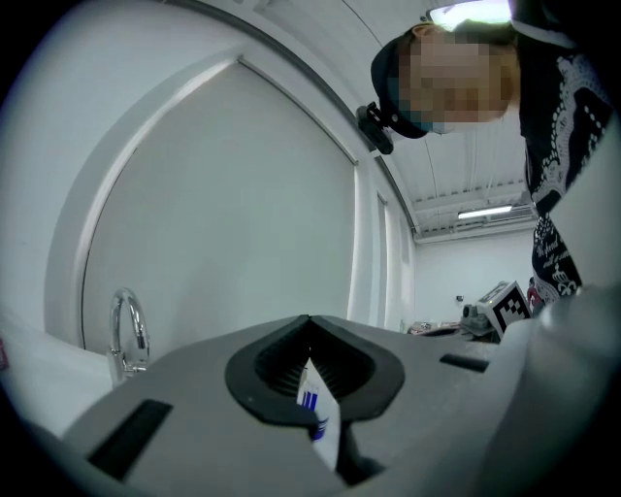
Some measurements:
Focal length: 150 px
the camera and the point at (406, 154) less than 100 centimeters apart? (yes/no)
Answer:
No.
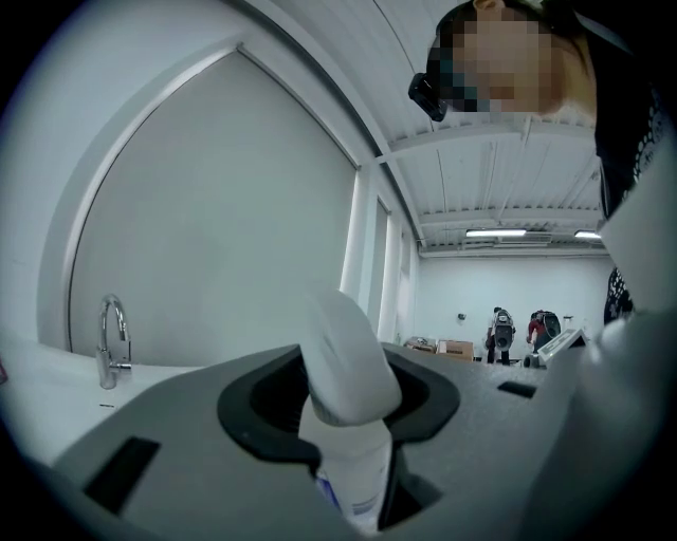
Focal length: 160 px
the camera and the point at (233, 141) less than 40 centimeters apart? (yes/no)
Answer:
No.
